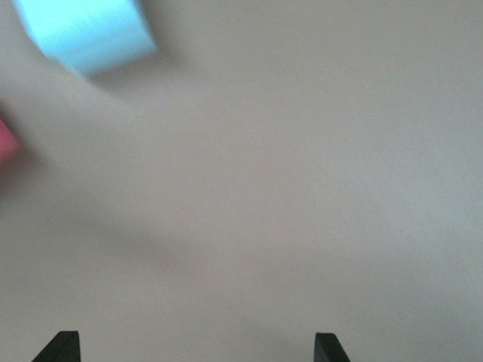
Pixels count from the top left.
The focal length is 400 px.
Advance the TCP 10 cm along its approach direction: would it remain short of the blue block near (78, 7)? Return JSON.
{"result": false}

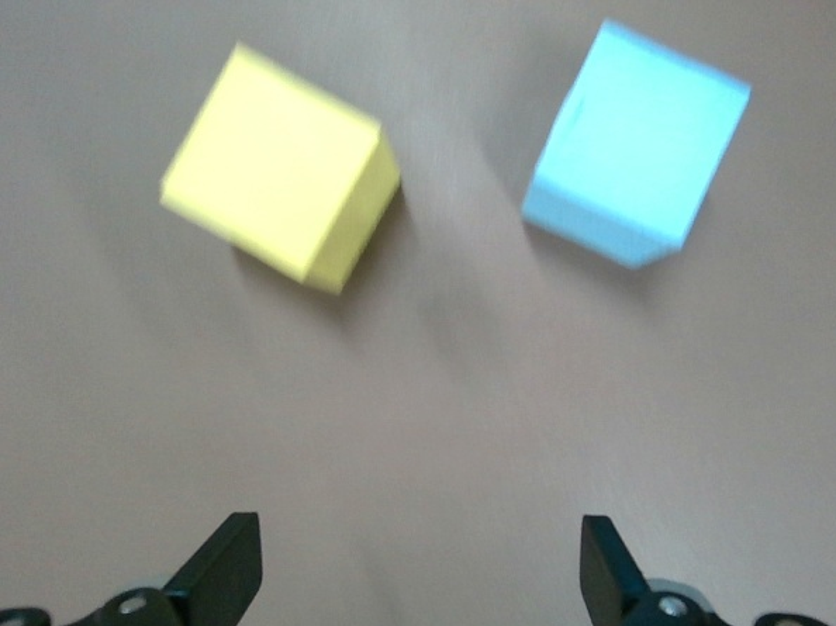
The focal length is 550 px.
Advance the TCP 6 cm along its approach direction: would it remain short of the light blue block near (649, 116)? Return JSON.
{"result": false}

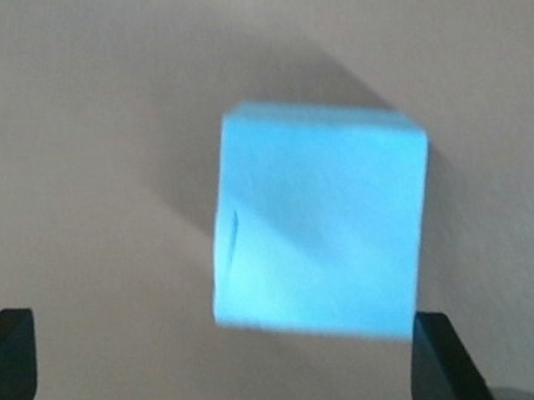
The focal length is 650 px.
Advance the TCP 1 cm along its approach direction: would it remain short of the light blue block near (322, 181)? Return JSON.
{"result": true}

